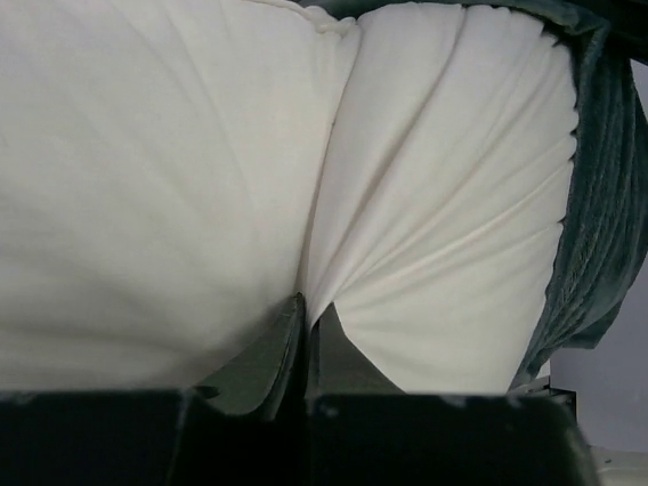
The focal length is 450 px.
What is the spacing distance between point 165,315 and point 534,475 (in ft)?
0.432

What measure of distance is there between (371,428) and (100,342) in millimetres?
130

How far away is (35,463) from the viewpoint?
3.1cm

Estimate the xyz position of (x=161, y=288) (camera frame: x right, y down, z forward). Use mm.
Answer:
(-52, 14, 143)

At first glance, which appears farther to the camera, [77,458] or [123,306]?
[123,306]

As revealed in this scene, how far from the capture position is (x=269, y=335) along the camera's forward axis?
10.6cm

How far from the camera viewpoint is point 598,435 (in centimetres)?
73.3

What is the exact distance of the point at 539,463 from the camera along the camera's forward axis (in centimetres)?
3.0

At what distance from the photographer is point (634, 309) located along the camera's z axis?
70.3 centimetres

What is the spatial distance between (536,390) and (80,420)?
0.845m

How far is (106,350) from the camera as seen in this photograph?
140mm

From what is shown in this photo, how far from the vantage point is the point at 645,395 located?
68.7cm

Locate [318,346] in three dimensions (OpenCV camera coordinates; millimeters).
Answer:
(-1, 23, 99)

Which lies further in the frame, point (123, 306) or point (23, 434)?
point (123, 306)

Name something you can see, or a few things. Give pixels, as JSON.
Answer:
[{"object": "pillow", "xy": [136, 169]}, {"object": "pillowcase", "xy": [609, 215]}]

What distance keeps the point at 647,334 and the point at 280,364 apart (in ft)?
2.610

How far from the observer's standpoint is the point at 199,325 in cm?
14.9
